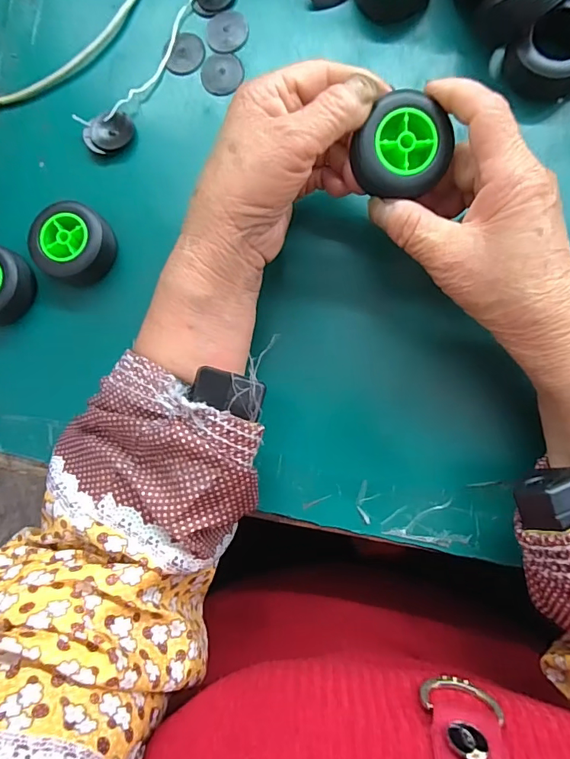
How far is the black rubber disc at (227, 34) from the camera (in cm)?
29.9
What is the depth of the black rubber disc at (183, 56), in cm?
30.2
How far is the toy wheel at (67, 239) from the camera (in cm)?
28.9
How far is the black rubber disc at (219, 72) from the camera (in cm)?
29.8
